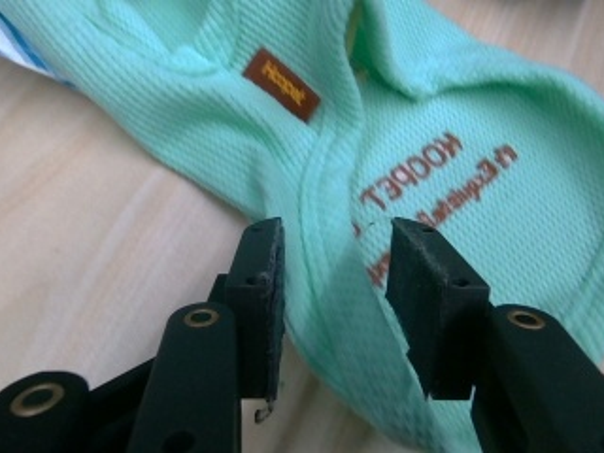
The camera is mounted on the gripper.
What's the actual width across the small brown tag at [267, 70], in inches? ~0.4 in
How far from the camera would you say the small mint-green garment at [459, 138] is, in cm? ~15.5 cm
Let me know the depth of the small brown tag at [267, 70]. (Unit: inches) ~5.7 in
